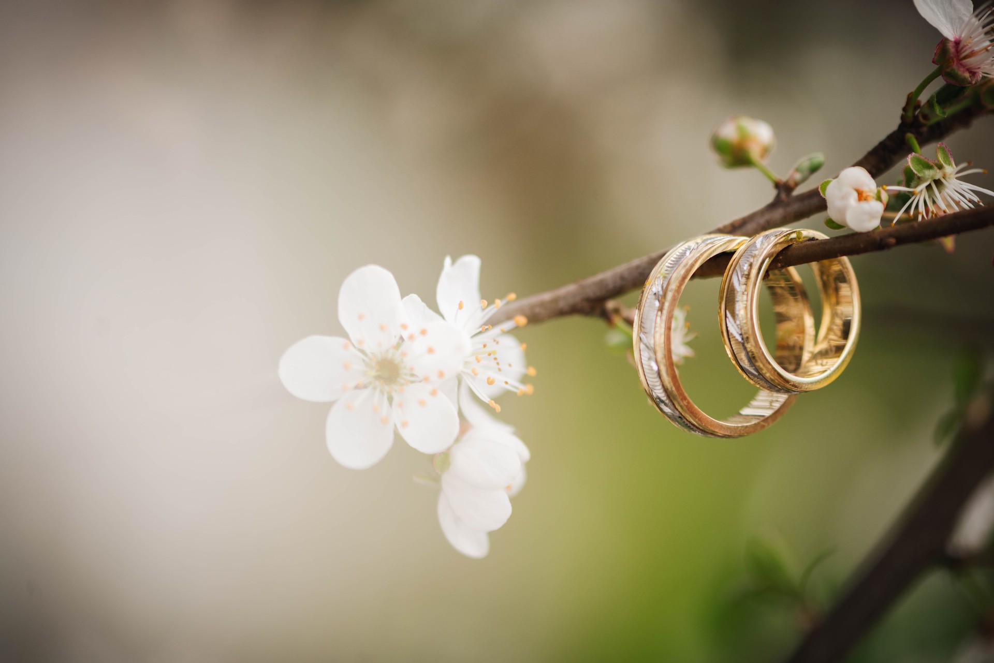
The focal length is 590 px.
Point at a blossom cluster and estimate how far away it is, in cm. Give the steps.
Pixel: (422, 389)
Edge pixels: (345, 279), (509, 515)
Apparent size = sqrt((509 - 345)^2 + (515 - 279)^2) = 287 px
Actual size: about 3.3 cm
Depth = focal length * actual size / apparent size = 590 * 3.3 / 287 = 6.8 cm
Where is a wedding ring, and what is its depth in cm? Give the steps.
Pixel: (662, 350)
Edge pixels: (672, 249), (728, 436)
Apparent size = sqrt((728 - 672)^2 + (436 - 249)^2) = 195 px
Actual size: about 2.1 cm
Depth = focal length * actual size / apparent size = 590 * 2.1 / 195 = 6.4 cm
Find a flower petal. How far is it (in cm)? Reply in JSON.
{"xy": [371, 307], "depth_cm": 6.7}
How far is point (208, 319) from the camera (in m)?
0.093
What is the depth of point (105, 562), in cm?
8.7
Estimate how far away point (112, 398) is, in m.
0.085
